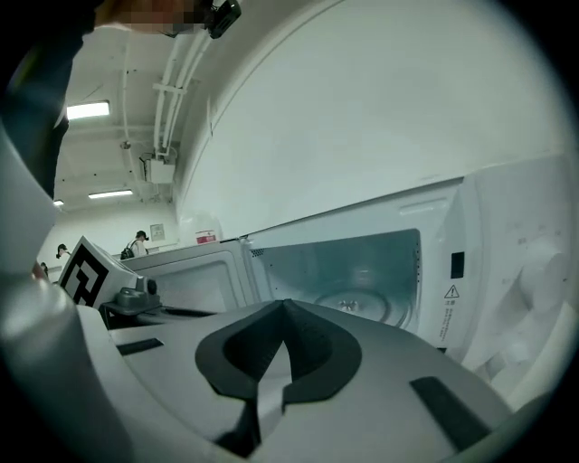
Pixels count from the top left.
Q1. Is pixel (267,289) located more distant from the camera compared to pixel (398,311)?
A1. Yes

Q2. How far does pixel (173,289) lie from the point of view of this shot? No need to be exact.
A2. 21 cm

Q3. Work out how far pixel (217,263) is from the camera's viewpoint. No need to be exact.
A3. 26 cm

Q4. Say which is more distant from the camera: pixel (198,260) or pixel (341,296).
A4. Pixel (341,296)

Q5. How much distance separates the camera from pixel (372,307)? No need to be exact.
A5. 24 cm

